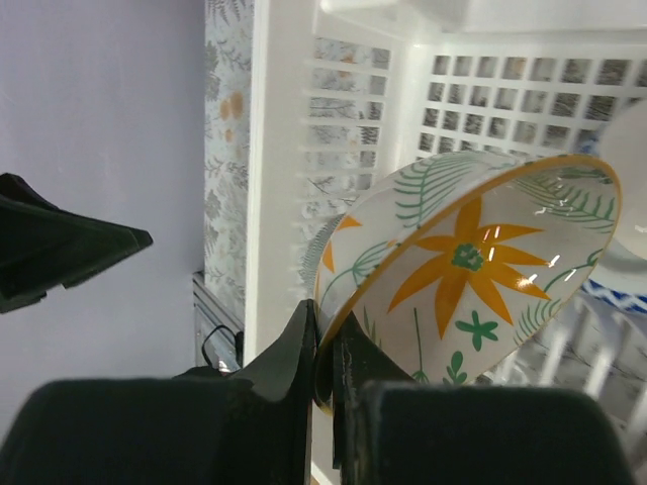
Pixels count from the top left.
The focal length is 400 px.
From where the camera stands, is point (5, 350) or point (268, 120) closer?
point (268, 120)
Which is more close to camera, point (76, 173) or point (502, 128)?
point (502, 128)
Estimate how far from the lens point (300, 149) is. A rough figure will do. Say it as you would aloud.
thirty-one centimetres
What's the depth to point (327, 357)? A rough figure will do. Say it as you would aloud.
ten centimetres
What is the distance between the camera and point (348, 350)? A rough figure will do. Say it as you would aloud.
nine centimetres
